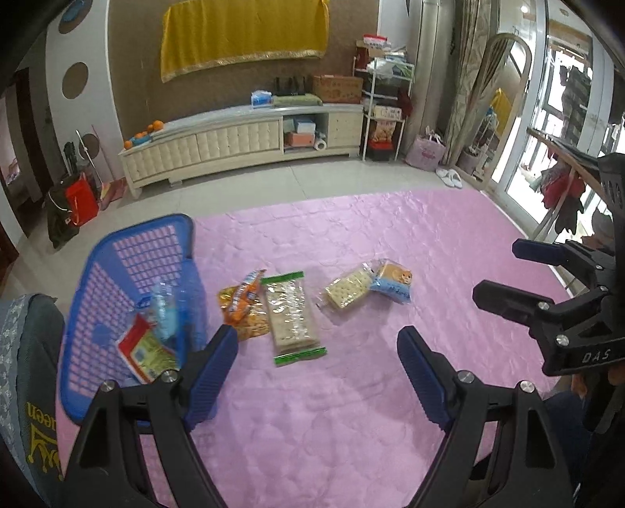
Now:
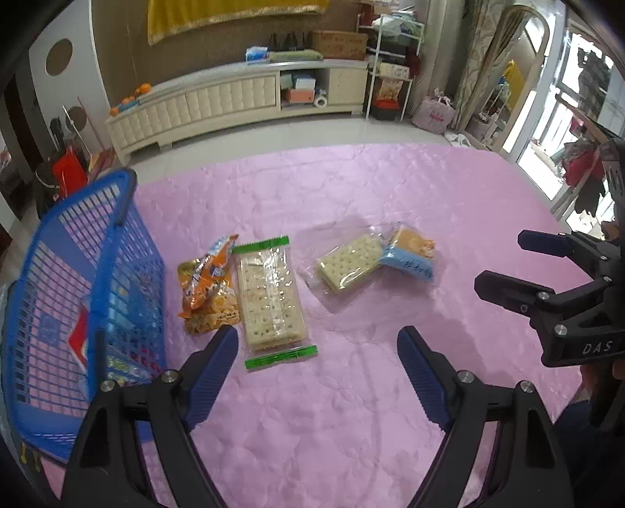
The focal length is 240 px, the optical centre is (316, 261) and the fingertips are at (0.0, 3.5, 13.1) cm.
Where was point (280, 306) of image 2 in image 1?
[299, 320]
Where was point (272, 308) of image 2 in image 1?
[293, 321]
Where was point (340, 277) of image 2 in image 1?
[341, 299]
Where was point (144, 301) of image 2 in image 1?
[190, 317]
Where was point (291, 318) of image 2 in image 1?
[307, 328]
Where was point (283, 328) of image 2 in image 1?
[301, 335]
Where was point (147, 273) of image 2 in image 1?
[192, 295]
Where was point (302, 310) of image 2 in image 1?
[314, 323]
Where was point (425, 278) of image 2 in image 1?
[404, 299]
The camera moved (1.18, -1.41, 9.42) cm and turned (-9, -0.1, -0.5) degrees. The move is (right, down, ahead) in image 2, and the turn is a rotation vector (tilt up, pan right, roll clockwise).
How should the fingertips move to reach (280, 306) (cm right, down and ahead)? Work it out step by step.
Same point in image 1: (299, 320)
Lens distortion: small
Corrected for the turn = (299, 320) rotated by (9, 0.1, 0.5) degrees = (300, 281)
Disparity in y = 281 - 306 = -25 px
Pixels from centre = 281 - 261 = 20 px
Depth = (focal length * move down - pixels from centre * move ahead) / disparity = (240 * (-1.41) - 20 * 9.42) / (-25) = (-338.4 - 188.4) / (-25) = -526.8 / (-25) = 21.1 cm
Right of the camera = (x - centre x) * depth / focal length = (280 - 316) * 21.1 / 240 = -3.2 cm
Down from the camera = (y - centre y) * depth / focal length = (306 - 261) * 21.1 / 240 = 4.0 cm
From the fingertips = (right, down, depth) - fingertips = (-3.2, 4.0, 21.1) - (0.0, 3.5, 13.1) = (-3.2, 0.5, 8.0) cm
Would the fingertips close on that exact spot? no
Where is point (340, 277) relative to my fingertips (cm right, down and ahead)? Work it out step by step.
Same point in image 1: (341, 299)
Lens distortion: too large to triangulate
Depth ~ 23.6 cm
Right of the camera = (x - centre x) * depth / focal length = (340 - 316) * 23.6 / 240 = 2.4 cm
Down from the camera = (y - centre y) * depth / focal length = (277 - 261) * 23.6 / 240 = 1.6 cm
From the fingertips = (right, down, depth) - fingertips = (2.4, 1.6, 23.6) - (0.0, 3.5, 13.1) = (2.4, -1.9, 10.5) cm
Would the fingertips close on that exact spot? no
